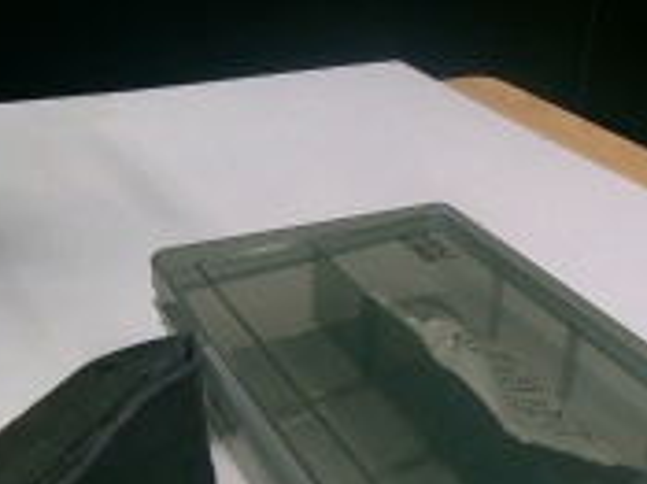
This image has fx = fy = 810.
> what is distance of the point at [268, 186] to the camera
(in inches)
About 19.4 inches.
> For the point at [61, 16] and the point at [253, 249], how much farther from the camera is the first? (in inches)
About 19.5 inches.
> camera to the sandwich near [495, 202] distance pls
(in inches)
Sandwich not visible.
> At which pixel can you see the box, and how far away, in inches?
[463, 430], 10.4 inches
